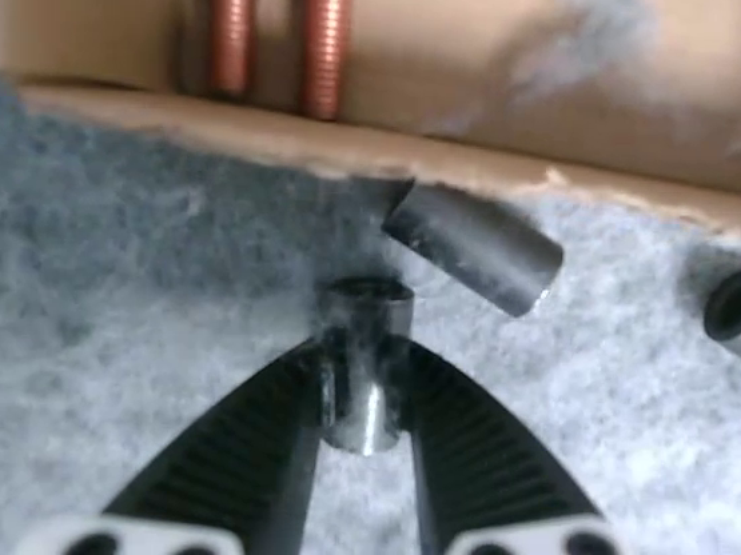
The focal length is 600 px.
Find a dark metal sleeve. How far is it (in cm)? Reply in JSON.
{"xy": [474, 238], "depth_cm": 11.3}
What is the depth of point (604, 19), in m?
0.117
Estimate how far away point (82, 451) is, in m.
0.135
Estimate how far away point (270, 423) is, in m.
0.098
